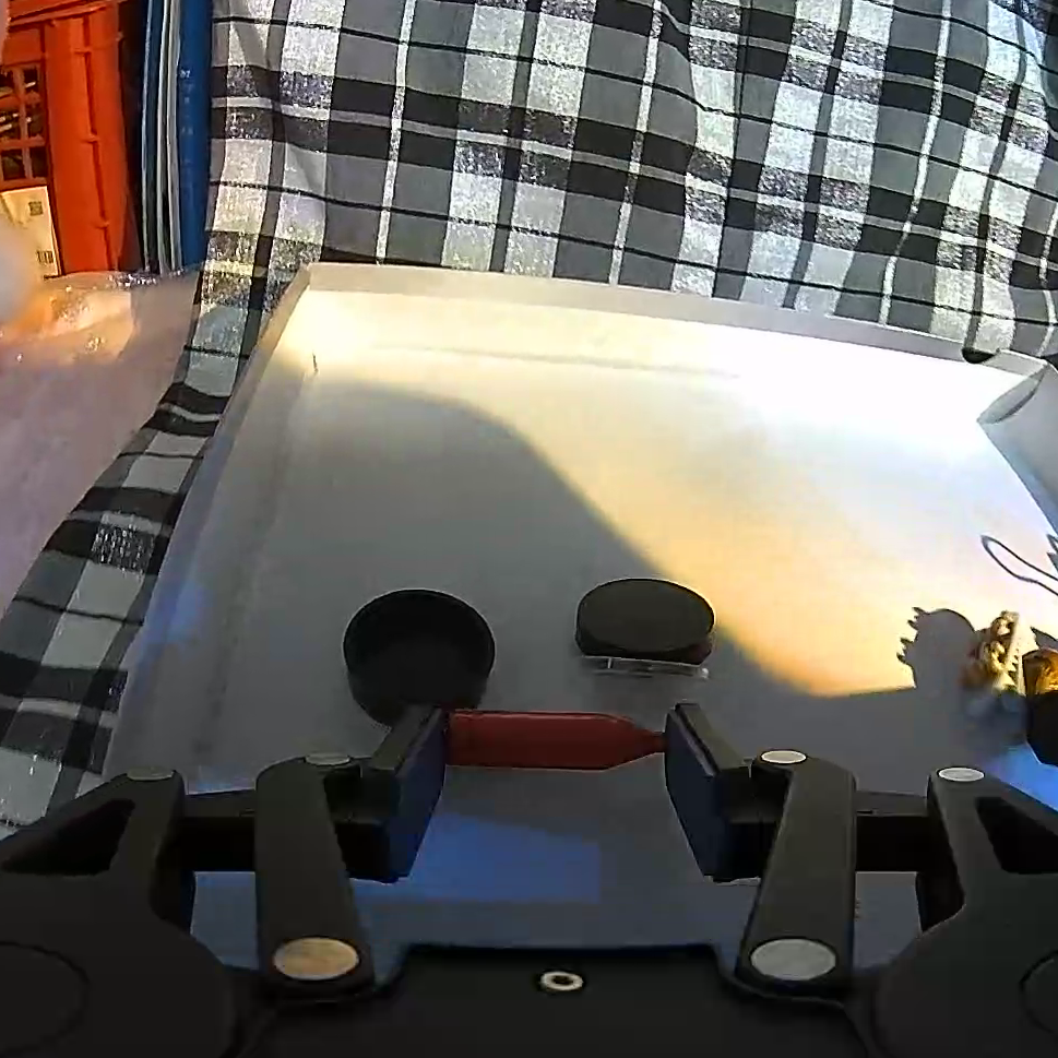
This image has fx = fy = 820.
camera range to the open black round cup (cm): 18
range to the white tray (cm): 26
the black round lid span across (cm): 3
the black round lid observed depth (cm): 20
